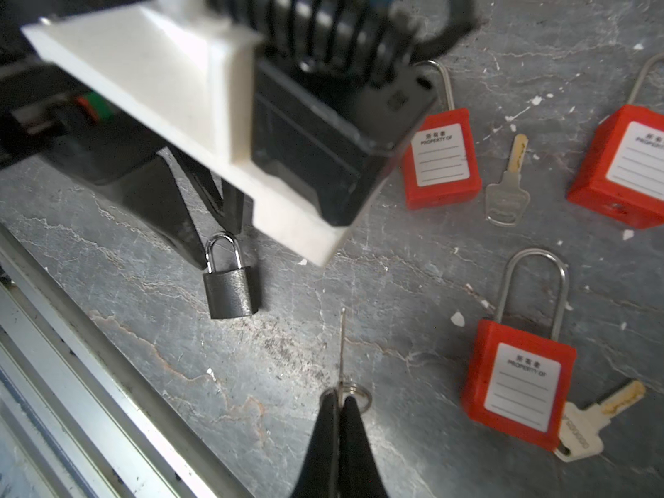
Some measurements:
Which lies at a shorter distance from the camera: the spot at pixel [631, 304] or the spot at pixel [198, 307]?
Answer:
The spot at pixel [631, 304] is nearer.
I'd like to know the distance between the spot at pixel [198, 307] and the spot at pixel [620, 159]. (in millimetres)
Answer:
roughly 252 mm
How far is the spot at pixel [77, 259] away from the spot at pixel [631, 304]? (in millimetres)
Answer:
They're about 363 mm apart.
